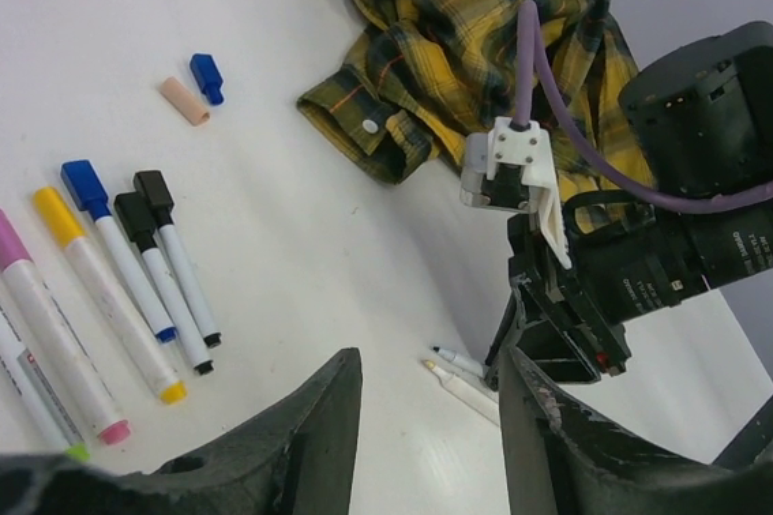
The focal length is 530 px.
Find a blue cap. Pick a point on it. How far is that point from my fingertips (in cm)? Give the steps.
Where the fingertips would meet: at (427, 358), depth ≈ 14.9 cm
Blue cap: at (81, 180), depth ≈ 26.6 cm
Forward = object depth - fingertip depth = 26.6 - 14.9 = 11.7 cm
Right of the fingertips ≈ -17.7 cm
Down from the fingertips ≈ -7.4 cm
Total distance = sqrt(forward^2 + right^2 + down^2) = sqrt(11.7^2 + (-17.7)^2 + (-7.4)^2) = 22.5 cm
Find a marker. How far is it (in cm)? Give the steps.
Position in the image: (98, 279)
Edges: (42, 190), (176, 401)
Span in the image = sqrt((176 - 42)^2 + (401 - 190)^2) = 250 px
Physical span ≈ 12.1 cm
Depth = focal length * physical span / span in the image = 530 * 12.1 / 250 = 25.7 cm
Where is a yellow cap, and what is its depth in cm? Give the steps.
Position in the image: (56, 214)
Edges: (42, 189), (72, 240)
Span in the image = sqrt((72 - 42)^2 + (240 - 189)^2) = 59 px
Physical span ≈ 2.9 cm
Depth = focal length * physical span / span in the image = 530 * 2.9 / 59 = 26.1 cm
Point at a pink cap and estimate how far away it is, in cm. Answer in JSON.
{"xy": [8, 250], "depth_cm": 23.5}
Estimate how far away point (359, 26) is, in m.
0.479
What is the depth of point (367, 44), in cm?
45.6
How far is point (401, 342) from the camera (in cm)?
35.2
